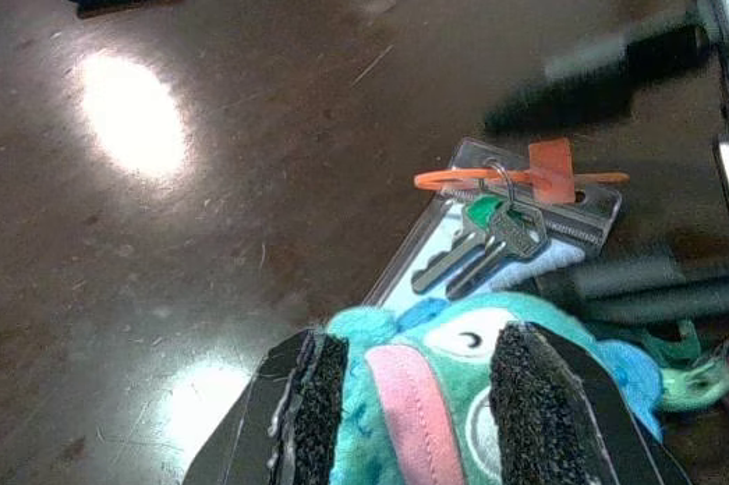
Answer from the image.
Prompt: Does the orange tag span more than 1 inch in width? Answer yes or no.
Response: no

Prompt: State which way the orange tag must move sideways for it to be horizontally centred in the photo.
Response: left

